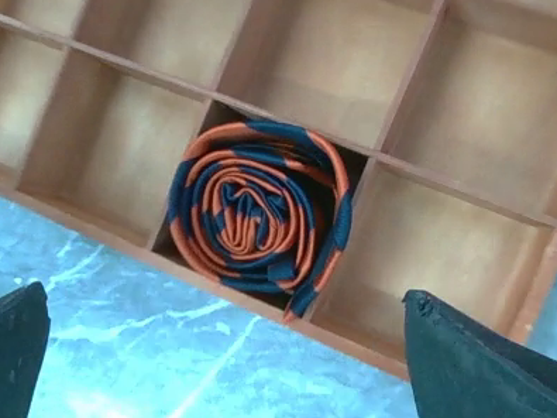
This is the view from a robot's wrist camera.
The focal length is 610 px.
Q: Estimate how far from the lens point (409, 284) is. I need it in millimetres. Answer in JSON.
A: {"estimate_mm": 317}
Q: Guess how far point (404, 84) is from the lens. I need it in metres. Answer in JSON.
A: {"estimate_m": 0.281}
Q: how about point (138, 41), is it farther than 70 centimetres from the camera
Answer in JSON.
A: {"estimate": false}
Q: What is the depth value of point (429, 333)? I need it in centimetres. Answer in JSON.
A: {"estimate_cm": 12.9}
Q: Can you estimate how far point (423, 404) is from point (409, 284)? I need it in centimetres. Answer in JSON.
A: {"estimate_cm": 18.8}
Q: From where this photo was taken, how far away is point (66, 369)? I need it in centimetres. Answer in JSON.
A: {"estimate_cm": 35.4}
